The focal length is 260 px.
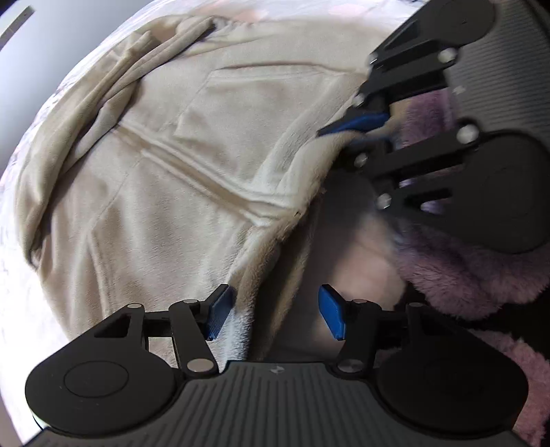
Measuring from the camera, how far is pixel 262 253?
0.475ft

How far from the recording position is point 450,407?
0.119 feet

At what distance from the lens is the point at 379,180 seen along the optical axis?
0.123 meters

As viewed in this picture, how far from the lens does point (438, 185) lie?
0.084 m

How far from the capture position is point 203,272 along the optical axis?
181 mm

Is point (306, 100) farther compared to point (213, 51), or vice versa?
point (213, 51)

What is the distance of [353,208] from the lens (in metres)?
0.173

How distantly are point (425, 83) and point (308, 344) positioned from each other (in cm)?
16.5

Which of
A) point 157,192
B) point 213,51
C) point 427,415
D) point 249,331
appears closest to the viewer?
point 427,415

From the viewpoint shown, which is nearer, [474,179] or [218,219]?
[474,179]

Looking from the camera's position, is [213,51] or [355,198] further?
[213,51]

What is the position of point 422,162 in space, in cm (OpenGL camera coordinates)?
(6.1, 2.7, -9.2)

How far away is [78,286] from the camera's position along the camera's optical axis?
8.12 inches

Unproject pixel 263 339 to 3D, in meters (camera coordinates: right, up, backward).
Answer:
(-0.008, -0.070, -0.151)

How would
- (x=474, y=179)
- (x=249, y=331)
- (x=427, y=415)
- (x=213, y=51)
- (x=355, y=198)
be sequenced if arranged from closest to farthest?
(x=427, y=415), (x=474, y=179), (x=249, y=331), (x=355, y=198), (x=213, y=51)

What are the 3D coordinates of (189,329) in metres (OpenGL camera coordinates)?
(-0.029, -0.034, -0.078)

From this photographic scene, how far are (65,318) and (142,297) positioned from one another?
0.129 m

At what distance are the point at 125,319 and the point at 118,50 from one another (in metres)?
0.440

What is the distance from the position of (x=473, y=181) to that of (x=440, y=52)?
0.060 m

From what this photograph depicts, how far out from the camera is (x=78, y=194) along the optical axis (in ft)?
0.843

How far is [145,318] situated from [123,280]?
5.67 inches

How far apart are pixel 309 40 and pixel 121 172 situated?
25.0 centimetres

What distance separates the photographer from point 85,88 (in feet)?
0.905
